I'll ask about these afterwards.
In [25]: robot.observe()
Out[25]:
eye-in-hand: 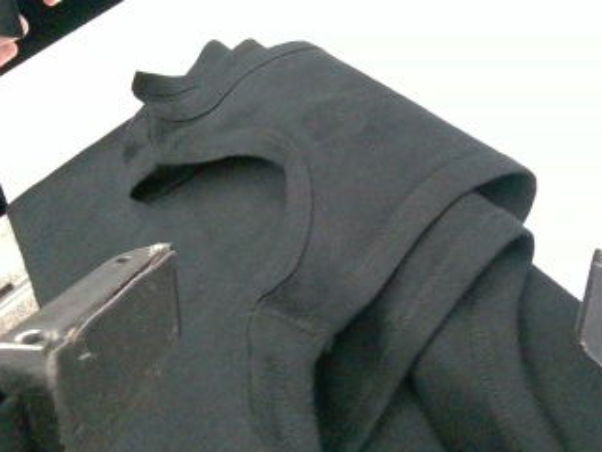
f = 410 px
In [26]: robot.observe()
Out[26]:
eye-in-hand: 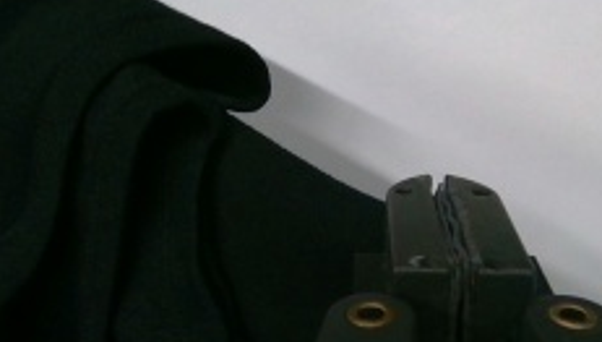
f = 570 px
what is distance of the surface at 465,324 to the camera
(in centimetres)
7.5 centimetres
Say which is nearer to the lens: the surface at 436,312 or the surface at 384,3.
The surface at 436,312
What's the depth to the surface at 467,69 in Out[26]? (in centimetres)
23.1 centimetres
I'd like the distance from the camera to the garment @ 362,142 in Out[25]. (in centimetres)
19.5 centimetres
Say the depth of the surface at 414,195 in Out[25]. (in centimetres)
16.7 centimetres
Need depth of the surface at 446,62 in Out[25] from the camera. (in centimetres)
25.9 centimetres
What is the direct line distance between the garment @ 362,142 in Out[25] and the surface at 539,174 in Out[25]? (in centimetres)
9.1 centimetres
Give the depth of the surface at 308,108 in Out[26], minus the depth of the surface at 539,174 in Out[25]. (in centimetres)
4.4 centimetres
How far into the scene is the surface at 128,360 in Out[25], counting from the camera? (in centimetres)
7.3 centimetres
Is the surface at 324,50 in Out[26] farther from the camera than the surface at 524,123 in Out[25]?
Yes
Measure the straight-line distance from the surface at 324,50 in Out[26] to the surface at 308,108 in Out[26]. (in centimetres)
3.1 centimetres
